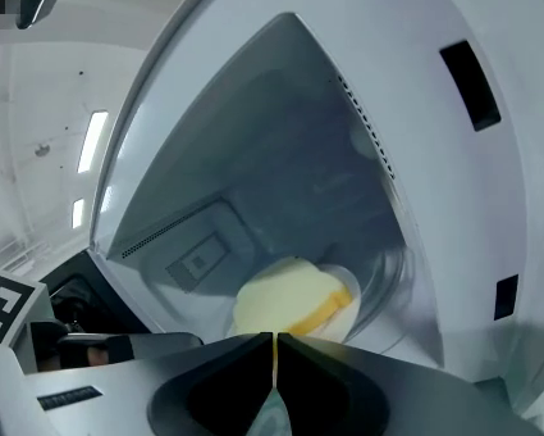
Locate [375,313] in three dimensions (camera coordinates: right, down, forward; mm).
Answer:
(85, 77, 134)

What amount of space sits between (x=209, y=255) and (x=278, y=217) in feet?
0.497

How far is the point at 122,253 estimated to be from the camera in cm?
21.0

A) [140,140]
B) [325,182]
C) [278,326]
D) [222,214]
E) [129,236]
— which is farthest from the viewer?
[222,214]

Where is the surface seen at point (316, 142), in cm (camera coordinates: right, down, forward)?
(6.9, -11.8, 29.3)

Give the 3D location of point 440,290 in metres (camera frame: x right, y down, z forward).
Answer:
(0.064, 0.026, 0.056)

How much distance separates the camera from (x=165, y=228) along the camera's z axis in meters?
0.278

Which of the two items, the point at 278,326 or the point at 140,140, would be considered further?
the point at 278,326

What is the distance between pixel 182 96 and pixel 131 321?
0.856ft

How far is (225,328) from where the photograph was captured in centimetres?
25.5

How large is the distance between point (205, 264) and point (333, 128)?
0.311 m

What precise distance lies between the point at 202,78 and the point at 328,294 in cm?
15.1

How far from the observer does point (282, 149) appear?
0.315 m

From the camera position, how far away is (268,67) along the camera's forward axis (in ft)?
0.224

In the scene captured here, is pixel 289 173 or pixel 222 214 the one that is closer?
pixel 289 173

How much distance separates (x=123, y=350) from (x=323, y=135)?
337mm

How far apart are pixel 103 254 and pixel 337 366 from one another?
0.263m

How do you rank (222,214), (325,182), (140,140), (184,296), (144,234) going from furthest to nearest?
(222,214) > (325,182) > (184,296) > (144,234) > (140,140)

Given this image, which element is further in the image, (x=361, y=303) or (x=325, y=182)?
(x=325, y=182)

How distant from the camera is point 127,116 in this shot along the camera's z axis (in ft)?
0.270

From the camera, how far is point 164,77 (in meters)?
0.066

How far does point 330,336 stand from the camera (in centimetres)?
12.5

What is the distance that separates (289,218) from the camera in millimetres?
370
